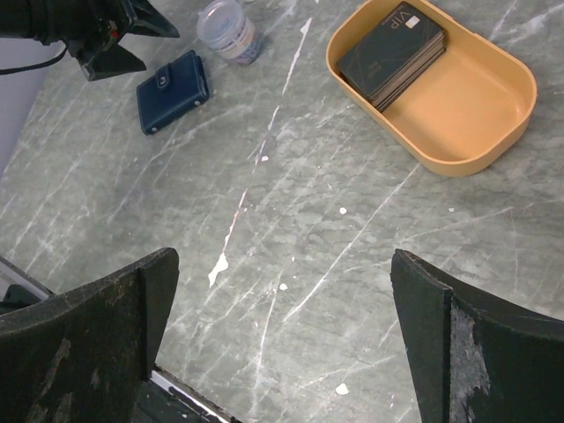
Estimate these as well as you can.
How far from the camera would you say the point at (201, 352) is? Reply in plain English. The point at (201, 352) lies at roughly 40.6 cm from the camera.
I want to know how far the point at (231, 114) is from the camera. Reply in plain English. The point at (231, 114) has a depth from the camera of 46.4 cm.
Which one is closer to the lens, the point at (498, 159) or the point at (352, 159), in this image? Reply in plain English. Looking at the point at (498, 159) and the point at (352, 159), what sits nearer the lens is the point at (498, 159).
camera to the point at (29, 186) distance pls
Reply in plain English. Measured from the camera, the point at (29, 186) is 63.2 cm away.
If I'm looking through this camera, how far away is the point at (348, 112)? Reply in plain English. The depth of the point at (348, 112) is 39.0 cm.
